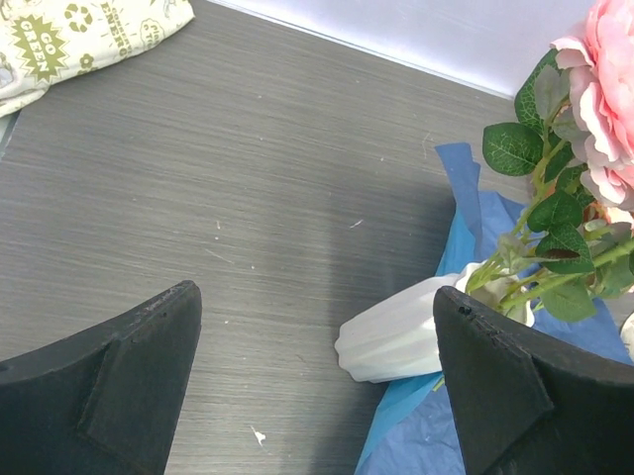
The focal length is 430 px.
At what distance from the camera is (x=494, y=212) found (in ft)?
2.21

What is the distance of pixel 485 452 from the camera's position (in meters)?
0.10

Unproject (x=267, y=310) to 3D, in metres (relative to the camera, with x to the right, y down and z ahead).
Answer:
(-0.058, 0.086, 0.506)

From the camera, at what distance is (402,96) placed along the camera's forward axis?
0.71m

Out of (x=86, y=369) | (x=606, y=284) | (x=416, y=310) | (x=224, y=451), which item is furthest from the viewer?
(x=224, y=451)

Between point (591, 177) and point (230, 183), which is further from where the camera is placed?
point (230, 183)

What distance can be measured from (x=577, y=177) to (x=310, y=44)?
559 millimetres

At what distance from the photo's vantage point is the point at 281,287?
522 millimetres

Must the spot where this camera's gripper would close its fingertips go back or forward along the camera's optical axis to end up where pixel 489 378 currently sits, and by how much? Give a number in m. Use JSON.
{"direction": "back", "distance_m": 0.052}

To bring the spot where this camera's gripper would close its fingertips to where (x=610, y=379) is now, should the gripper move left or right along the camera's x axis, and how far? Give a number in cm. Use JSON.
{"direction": "right", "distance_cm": 4.5}

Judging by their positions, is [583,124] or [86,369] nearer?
[86,369]

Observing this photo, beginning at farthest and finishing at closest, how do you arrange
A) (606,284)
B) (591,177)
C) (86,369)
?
(606,284), (591,177), (86,369)

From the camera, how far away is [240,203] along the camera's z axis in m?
0.55

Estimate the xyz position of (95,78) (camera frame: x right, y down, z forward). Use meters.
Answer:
(-0.281, -0.202, 0.545)

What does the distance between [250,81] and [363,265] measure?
0.31m

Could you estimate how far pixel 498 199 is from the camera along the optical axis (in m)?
0.68

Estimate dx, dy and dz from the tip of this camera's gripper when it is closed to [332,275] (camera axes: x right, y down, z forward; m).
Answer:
(0.020, 0.030, 0.400)

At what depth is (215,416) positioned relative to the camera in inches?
17.57

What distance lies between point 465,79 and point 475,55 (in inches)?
2.07

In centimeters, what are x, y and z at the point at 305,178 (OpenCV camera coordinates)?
(-1.5, -8.1, 59.1)

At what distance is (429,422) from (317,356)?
161mm

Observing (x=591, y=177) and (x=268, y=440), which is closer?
(x=591, y=177)

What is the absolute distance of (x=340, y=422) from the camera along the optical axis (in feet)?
1.59

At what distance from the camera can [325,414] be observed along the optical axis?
48.2 centimetres

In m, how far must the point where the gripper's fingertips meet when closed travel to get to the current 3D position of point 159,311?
0.06

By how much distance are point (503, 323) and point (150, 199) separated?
479 mm

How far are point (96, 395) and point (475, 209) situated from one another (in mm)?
413
